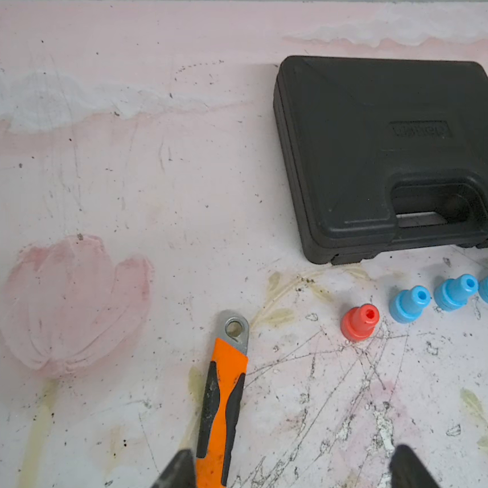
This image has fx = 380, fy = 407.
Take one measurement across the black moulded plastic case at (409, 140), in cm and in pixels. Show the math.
Actual span ≈ 18.4 cm
Edges: (400, 59), (422, 247)
Span in the image = sqrt((422 - 400)^2 + (247 - 59)^2) = 189 px
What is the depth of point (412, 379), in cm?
32.9
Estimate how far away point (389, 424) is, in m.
0.310
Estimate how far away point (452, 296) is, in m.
0.345
